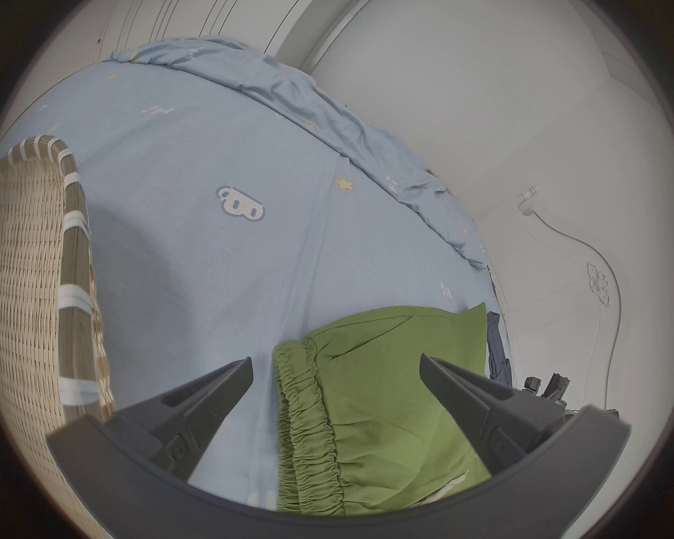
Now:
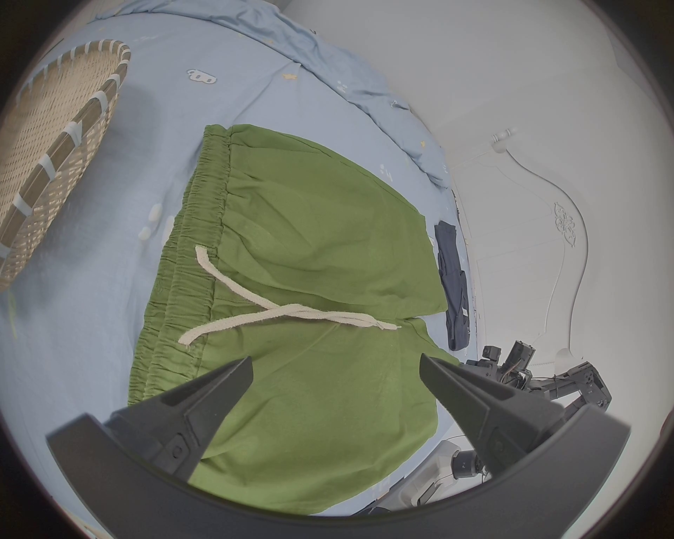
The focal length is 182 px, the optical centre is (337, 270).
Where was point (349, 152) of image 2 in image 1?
[418, 286]
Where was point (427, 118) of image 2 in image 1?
[450, 183]
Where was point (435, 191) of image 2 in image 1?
[476, 276]
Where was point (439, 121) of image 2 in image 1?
[461, 185]
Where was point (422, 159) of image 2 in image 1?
[465, 247]
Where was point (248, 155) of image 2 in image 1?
[339, 377]
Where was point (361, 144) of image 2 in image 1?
[423, 264]
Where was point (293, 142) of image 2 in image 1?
[380, 324]
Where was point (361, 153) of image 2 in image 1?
[426, 280]
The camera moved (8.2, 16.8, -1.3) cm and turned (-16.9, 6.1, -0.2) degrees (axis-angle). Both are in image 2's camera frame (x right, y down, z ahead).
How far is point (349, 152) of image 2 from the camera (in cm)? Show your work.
Same point in image 1: (418, 286)
Lens distortion: too large to triangulate
Depth by eye ≈ 31.4 cm
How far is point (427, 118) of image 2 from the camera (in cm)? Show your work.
Same point in image 1: (450, 183)
Lens distortion: too large to triangulate
Depth by eye ≈ 118.7 cm
